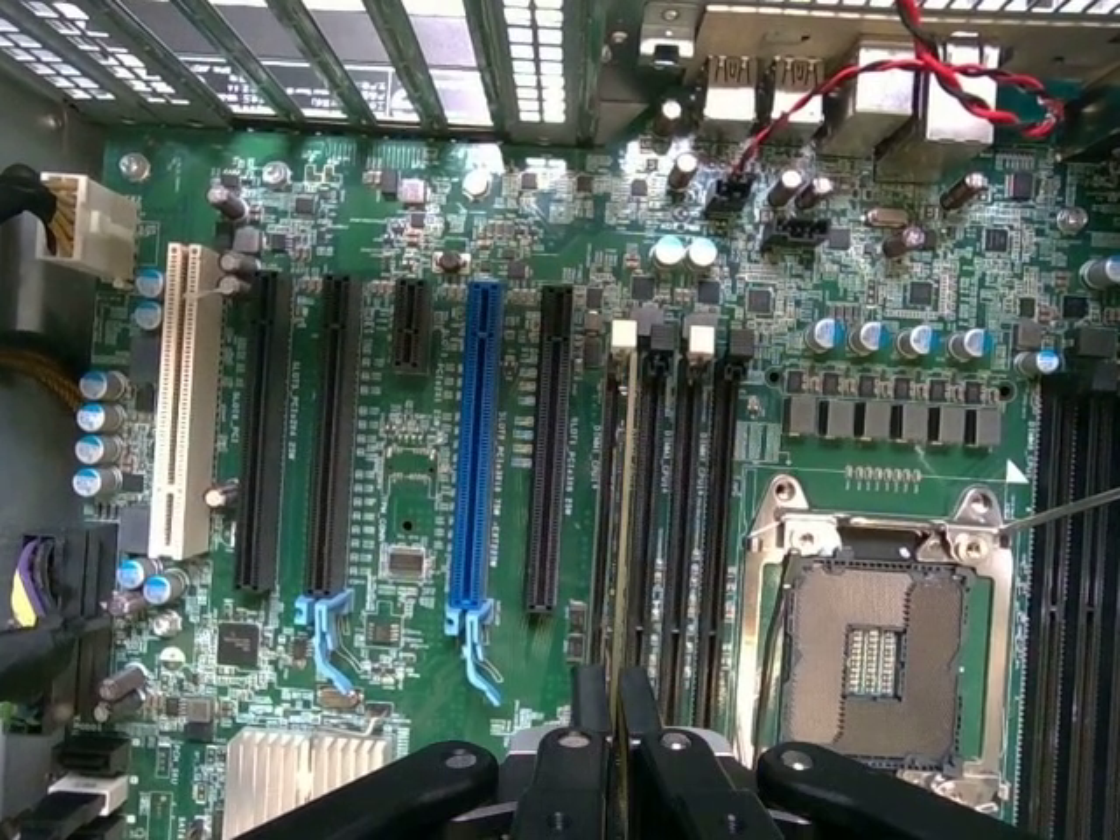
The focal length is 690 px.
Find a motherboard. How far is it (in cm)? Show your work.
Location: (473, 419)
Opposite edges: (76, 484), (1031, 492)
Size in pixels = √((1031 - 76)² + (492 - 484)²) = 955 px
Real size ≈ 27.2 cm
Distance = focal length · real size / size in pixels = 690 · 27.2 / 955 = 19.7 cm
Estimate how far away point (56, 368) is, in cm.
19.2
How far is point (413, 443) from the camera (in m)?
0.200
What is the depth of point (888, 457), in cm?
19.7
